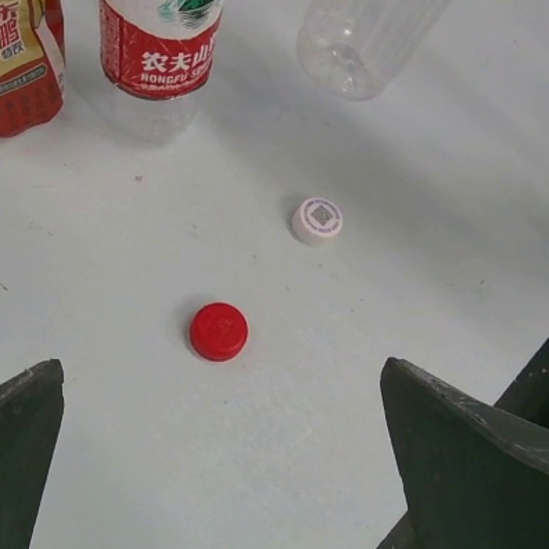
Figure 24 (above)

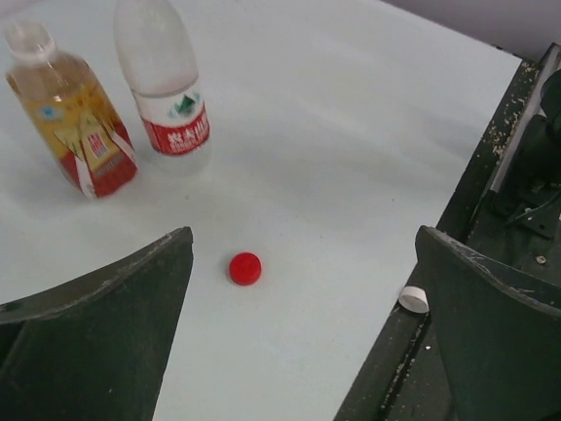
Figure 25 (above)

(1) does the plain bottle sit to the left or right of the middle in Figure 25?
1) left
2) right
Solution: 1) left
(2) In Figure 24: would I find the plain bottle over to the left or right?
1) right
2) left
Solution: 1) right
